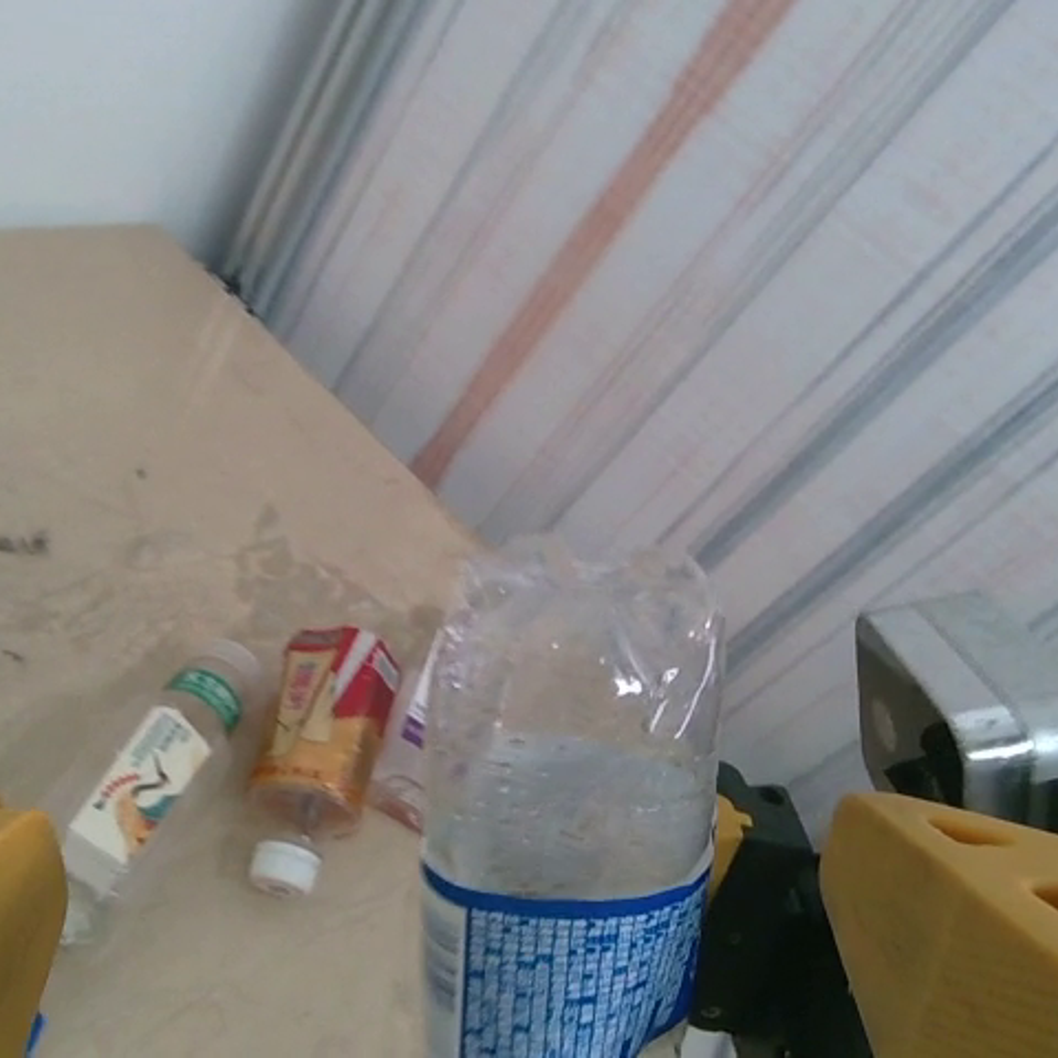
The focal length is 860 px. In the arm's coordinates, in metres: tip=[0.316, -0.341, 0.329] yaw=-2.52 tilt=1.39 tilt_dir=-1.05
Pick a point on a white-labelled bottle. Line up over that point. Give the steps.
White-labelled bottle: pixel (150, 783)
Going straight down, the gripper lands: below the picture
Gap right in the picture: about 0.004 m
Gap up in the picture: about 0.155 m
Picture right, in the arm's axes = (cos(yaw), sin(yaw)) = (cos(-2.52), sin(-2.52)) = (-0.813, -0.582)
Picture up, in the arm's axes = (-sin(yaw), cos(yaw)) = (0.582, -0.813)
Move = gap right * picture right + gap up * picture up = 0.004 * (-0.813, -0.582) + 0.155 * (0.582, -0.813) = (0.087, -0.128) m
New position = tip + move = (0.316, -0.341) + (0.087, -0.128) = (0.403, -0.469) m
Length of the move = sqrt(0.087^2 + (-0.128)^2) = 0.155 m
Already lined up (within 0.02 m)? 0.155 >= 0.02, so no
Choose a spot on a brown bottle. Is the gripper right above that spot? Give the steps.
Brown bottle: pixel (316, 739)
Going straight down, the gripper lands: below the picture
Gap right in the picture: about 0.074 m
Gap up in the picture: about 0.209 m
Picture right, in the arm's axes = (cos(yaw), sin(yaw)) = (cos(-2.52), sin(-2.52)) = (-0.813, -0.582)
Picture up, in the arm's axes = (-sin(yaw), cos(yaw)) = (0.582, -0.813)
Move = gap right * picture right + gap up * picture up = 0.074 * (-0.813, -0.582) + 0.209 * (0.582, -0.813) = (0.061, -0.213) m
New position = tip + move = (0.316, -0.341) + (0.061, -0.213) = (0.377, -0.554) m
Length of the move = sqrt(0.061^2 + (-0.213)^2) = 0.222 m
Lined up (within 0.02 m)? 0.222 >= 0.02, so no
